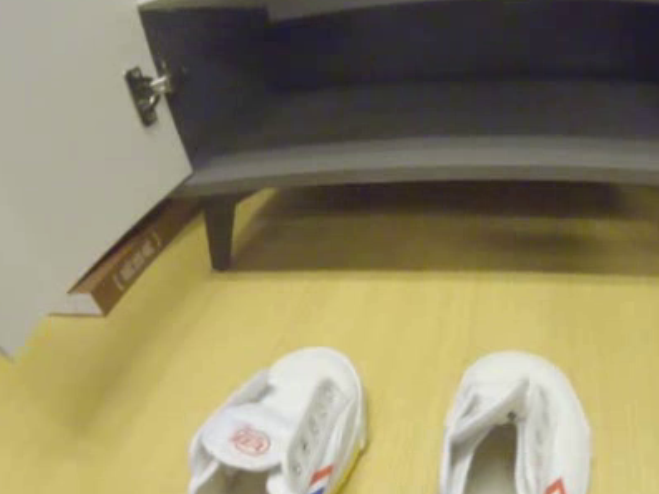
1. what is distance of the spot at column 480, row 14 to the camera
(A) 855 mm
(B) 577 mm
(B)
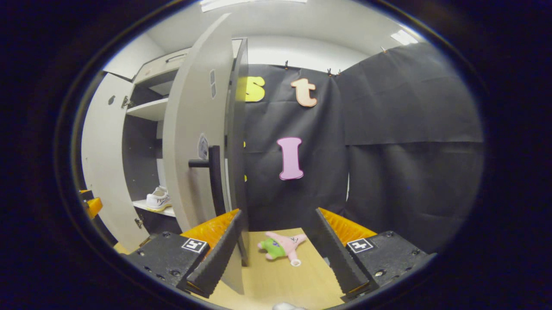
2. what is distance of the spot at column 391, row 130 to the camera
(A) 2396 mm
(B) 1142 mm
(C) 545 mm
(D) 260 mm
(C)
